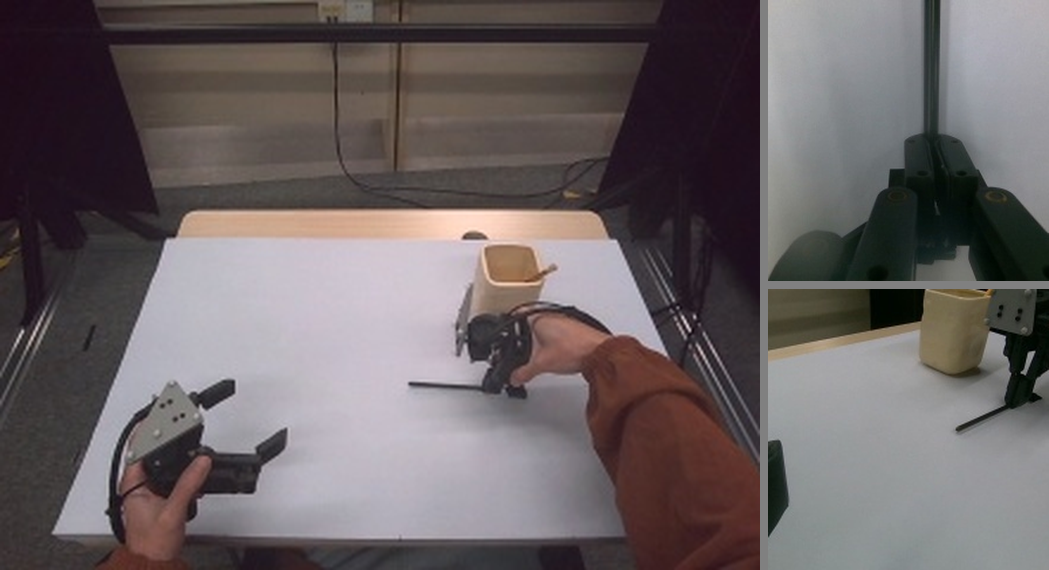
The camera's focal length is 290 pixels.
Please tell me the depth of the cup seen at <955, 328> as seen from the camera. -> 40.0 cm
Range to the surface at <1015, 308>? -> 28.2 cm
How far off is the cup seen at <955, 328> from the surface at <970, 430>? -> 15.6 cm
